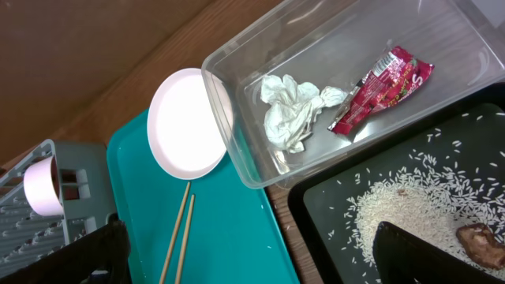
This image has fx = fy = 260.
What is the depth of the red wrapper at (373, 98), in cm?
30.7
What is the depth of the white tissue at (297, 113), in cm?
37.4
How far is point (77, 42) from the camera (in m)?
0.45
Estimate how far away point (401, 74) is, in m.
0.31
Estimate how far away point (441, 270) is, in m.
0.06
